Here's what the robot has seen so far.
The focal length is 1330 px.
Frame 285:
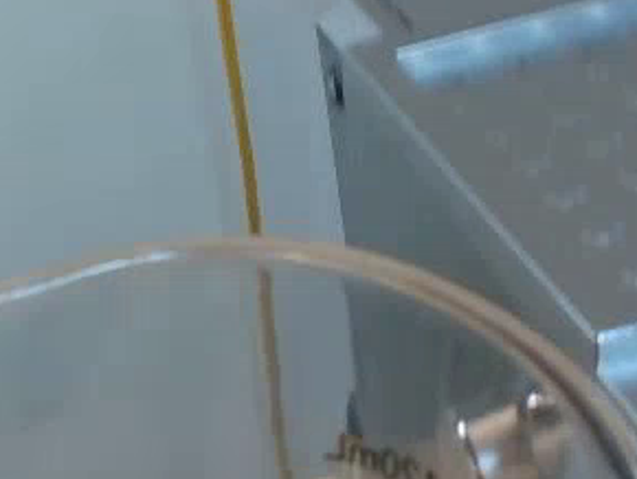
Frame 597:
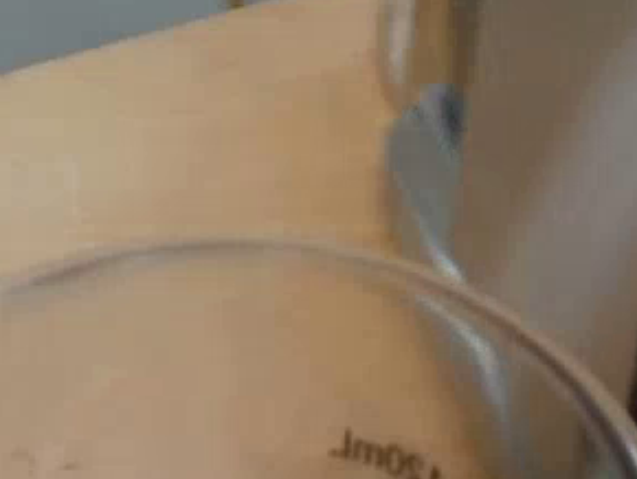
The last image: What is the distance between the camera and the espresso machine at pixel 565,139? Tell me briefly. 329 millimeters.
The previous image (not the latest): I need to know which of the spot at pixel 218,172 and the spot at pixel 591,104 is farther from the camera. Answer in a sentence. The spot at pixel 218,172 is further away.
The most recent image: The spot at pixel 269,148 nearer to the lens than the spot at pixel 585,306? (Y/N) N.
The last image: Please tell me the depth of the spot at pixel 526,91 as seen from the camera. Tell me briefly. 346 millimeters or so.
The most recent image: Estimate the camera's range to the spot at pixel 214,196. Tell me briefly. Close to 535 millimeters.
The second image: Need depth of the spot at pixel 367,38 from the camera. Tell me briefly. Close to 588 millimeters.
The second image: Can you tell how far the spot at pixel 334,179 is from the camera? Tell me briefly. Looks like 538 millimeters.
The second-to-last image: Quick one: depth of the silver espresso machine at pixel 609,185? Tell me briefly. Roughly 304 millimeters from the viewpoint.
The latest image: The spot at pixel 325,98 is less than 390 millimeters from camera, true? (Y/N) N.
